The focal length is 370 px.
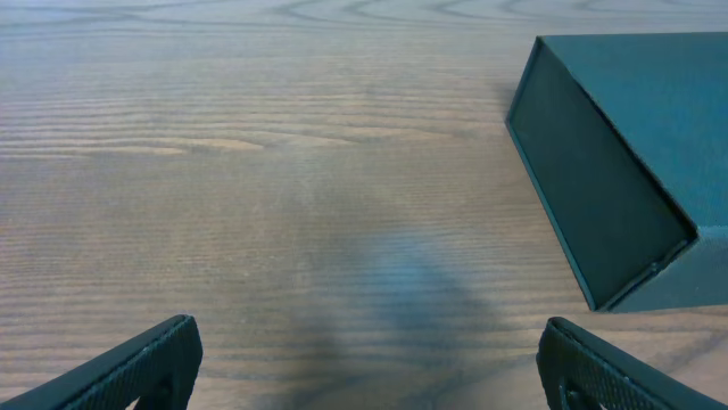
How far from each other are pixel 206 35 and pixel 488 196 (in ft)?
1.17

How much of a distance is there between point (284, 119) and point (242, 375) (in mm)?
212

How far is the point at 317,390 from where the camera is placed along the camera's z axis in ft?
0.63

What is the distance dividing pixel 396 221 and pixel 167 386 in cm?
19.1

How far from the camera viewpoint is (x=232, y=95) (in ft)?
1.14

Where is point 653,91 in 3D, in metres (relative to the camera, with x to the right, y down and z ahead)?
(0.169, -0.067, 0.216)

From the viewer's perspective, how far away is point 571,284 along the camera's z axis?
234 millimetres

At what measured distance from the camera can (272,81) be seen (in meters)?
0.36

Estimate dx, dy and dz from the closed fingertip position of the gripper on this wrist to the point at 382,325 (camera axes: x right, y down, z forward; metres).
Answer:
(0.010, 0.035, 0.119)

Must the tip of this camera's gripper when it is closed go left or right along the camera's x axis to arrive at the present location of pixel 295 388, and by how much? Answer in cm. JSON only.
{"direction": "left", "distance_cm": 3.7}

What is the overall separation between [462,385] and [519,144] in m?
0.20

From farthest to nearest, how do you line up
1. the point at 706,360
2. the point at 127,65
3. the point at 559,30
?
the point at 559,30 > the point at 127,65 > the point at 706,360

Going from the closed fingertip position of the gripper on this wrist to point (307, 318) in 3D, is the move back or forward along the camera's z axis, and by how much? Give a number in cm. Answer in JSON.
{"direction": "forward", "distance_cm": 12.0}

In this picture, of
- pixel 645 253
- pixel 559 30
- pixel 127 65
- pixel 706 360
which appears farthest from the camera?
pixel 559 30

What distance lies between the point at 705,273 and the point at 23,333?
0.37 meters

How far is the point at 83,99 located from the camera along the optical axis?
0.34 m

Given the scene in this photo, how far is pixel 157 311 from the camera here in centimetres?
21.5

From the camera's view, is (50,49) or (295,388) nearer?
(295,388)

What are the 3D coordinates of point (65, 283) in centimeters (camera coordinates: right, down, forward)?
(-18.6, 4.7, 22.4)

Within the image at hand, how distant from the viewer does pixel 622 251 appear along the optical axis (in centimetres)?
19.4

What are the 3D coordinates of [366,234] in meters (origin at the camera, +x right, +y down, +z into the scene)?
(-0.001, 0.019, 0.253)

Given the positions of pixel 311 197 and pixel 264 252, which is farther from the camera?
pixel 311 197

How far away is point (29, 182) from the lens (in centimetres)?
27.3

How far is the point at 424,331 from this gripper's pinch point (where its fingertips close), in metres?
0.13

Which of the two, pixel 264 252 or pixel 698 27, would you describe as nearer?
pixel 264 252

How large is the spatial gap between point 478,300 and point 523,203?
91 millimetres

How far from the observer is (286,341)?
20.7 centimetres
